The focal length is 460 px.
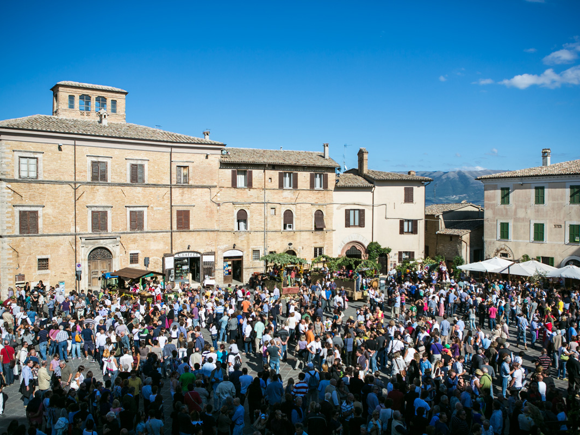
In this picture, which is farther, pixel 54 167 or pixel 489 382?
pixel 54 167

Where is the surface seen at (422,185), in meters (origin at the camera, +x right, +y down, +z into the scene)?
(10.61, -2.54, 36.96)

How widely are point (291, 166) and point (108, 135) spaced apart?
1244 cm

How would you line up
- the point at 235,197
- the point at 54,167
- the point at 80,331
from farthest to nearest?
the point at 235,197 > the point at 54,167 > the point at 80,331

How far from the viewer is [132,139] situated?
29.1 meters

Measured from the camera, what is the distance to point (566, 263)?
99.2 feet

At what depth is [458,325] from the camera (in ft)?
49.6

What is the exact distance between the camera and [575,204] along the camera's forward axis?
29941 millimetres

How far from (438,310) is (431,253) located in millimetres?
17513

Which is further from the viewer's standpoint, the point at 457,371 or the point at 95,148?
the point at 95,148

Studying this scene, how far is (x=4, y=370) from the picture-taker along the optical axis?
1307cm

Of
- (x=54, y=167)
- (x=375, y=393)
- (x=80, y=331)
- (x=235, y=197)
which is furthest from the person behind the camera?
(x=235, y=197)

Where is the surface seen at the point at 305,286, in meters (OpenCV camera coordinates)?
(0.79, 3.46, 23.16)

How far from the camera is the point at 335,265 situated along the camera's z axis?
95.3 feet

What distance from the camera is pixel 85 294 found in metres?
25.7

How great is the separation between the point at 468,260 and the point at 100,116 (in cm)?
2825

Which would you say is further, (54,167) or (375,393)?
(54,167)

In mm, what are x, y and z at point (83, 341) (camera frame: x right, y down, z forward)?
(-6845, 4111, 15541)

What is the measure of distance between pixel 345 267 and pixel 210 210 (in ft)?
32.5

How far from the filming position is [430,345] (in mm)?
12939

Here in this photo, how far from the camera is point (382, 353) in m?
14.5

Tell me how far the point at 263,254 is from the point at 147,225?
822cm

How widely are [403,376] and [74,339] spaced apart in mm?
10255
